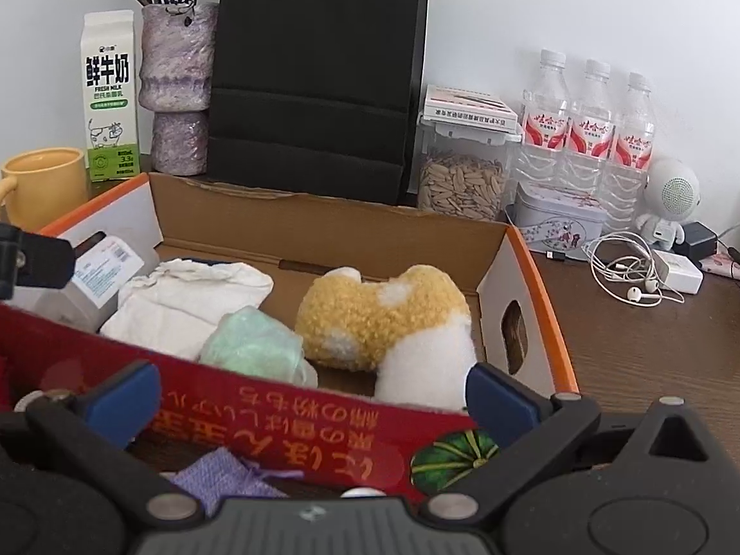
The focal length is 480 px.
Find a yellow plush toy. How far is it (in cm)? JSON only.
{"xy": [404, 327], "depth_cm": 24.7}
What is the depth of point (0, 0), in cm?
75.7
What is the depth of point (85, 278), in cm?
26.1
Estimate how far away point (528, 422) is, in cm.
9.2
